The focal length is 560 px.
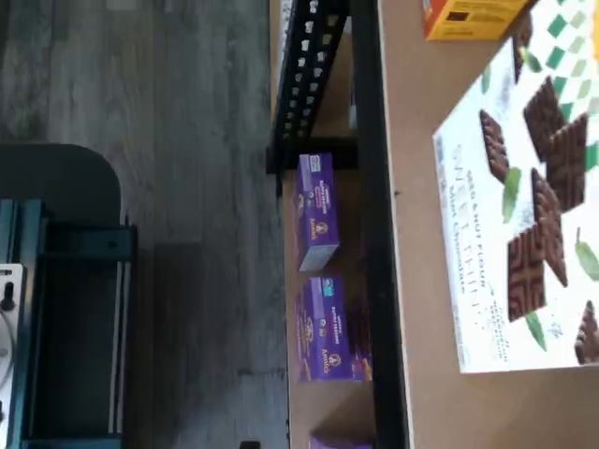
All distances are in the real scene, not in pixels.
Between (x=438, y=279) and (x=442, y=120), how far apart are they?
100mm

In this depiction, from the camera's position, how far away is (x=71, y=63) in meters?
1.105

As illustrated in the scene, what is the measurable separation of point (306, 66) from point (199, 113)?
439 mm

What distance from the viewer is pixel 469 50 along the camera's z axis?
36.4cm

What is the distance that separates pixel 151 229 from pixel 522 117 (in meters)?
0.884

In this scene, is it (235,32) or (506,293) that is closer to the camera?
(506,293)

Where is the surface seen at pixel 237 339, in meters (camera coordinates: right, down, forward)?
(-0.125, 0.185, 1.002)

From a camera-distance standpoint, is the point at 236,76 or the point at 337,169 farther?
the point at 236,76

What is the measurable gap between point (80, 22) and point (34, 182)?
575 mm

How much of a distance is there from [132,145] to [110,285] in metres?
0.463

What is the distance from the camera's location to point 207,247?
103.9cm

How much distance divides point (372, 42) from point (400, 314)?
18.9 centimetres

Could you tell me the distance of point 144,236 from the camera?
102.9 cm

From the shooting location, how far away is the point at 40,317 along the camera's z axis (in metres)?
0.625

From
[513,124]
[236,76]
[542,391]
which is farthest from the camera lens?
[236,76]

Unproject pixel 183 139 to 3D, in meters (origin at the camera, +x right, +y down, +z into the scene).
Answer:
(-0.238, -0.183, 1.089)

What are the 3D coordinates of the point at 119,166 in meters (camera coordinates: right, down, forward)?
(-0.352, -0.126, 1.059)

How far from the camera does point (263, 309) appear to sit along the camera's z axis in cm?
102.3

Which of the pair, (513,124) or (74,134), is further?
(74,134)

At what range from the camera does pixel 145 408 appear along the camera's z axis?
95.2 centimetres

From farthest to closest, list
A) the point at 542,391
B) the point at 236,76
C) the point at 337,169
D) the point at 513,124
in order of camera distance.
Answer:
the point at 236,76, the point at 337,169, the point at 542,391, the point at 513,124

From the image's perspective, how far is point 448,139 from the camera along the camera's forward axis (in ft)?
1.041

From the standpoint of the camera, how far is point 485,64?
0.363 metres
